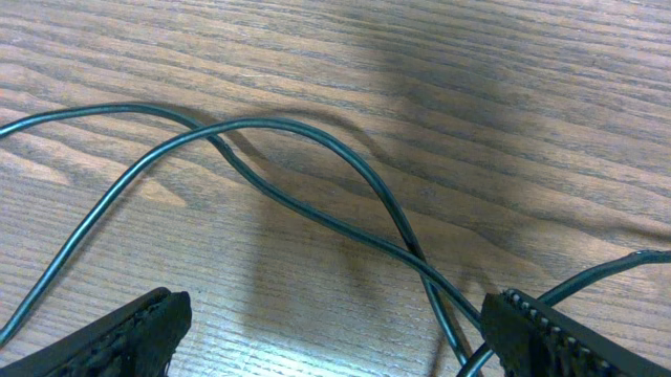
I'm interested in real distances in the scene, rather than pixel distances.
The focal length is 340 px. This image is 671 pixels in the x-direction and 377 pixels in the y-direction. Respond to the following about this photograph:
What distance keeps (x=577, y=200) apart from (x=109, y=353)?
0.567ft

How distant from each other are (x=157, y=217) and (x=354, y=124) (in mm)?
101

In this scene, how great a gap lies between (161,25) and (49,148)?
0.08m

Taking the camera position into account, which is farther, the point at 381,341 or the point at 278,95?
the point at 278,95

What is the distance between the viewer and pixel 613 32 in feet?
0.53

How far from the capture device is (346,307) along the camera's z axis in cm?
14.6

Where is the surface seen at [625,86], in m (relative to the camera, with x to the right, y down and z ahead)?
(0.133, -0.048, 0.156)

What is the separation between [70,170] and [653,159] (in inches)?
10.62

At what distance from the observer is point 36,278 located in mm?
155

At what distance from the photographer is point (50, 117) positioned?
167mm

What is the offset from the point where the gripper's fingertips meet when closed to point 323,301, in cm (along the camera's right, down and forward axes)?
(-0.6, 1.5, 5.2)

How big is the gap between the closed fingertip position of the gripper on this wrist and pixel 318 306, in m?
0.06

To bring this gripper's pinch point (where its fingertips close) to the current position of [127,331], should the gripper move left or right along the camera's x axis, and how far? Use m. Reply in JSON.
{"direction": "left", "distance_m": 0.043}

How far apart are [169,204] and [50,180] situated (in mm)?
62

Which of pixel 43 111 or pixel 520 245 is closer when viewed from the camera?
pixel 520 245

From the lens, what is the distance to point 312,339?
14.5 cm

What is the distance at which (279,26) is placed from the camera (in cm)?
17.0

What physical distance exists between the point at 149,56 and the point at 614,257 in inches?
9.30

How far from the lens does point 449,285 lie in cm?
14.2

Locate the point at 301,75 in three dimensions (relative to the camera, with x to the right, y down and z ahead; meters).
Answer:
(-0.018, -0.055, 0.165)

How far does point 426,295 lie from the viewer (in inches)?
5.71

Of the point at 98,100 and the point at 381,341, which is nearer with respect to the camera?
the point at 381,341

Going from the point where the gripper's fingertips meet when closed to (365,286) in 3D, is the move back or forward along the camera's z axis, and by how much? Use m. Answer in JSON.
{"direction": "forward", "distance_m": 0.052}

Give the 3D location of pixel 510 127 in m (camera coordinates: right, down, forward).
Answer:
(0.079, -0.029, 0.155)

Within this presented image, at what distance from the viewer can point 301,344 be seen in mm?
144
